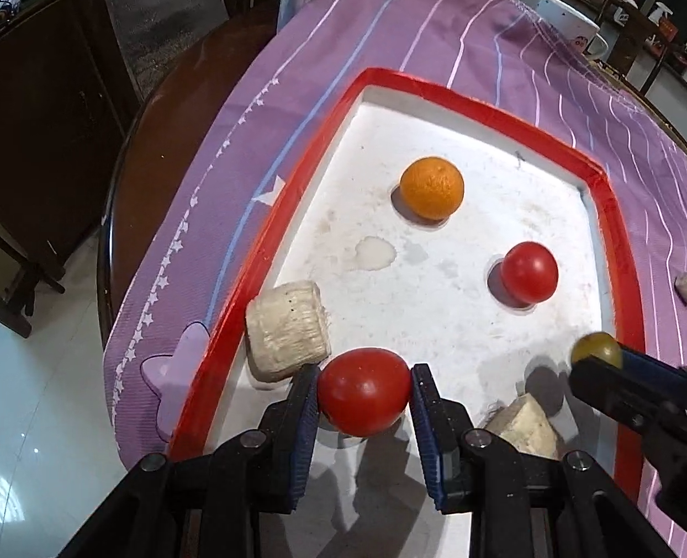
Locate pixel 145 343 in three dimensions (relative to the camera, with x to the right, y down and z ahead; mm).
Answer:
(-104, 33, 154)

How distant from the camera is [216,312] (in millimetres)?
159

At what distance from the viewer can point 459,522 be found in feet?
0.37

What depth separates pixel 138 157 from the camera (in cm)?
22.2

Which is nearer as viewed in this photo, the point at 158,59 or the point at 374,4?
the point at 374,4

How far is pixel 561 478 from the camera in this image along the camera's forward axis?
5.6cm

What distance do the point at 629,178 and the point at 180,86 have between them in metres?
0.47

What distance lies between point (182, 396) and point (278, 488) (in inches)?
3.92

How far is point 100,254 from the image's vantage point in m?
0.19

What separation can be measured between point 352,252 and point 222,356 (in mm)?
81

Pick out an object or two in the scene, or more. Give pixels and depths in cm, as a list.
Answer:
- red tomato [364,392]: 10.1 cm
- red-rimmed tray [477,104]: 20.3 cm

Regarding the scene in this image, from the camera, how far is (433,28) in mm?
247

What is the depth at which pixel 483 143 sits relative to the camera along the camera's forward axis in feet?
0.73

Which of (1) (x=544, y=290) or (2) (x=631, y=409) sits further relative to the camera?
(1) (x=544, y=290)

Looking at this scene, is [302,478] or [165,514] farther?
[302,478]

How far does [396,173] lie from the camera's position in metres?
0.20

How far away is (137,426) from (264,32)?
16.99 inches

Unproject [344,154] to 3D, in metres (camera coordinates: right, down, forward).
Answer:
(0.000, -0.076, 0.197)
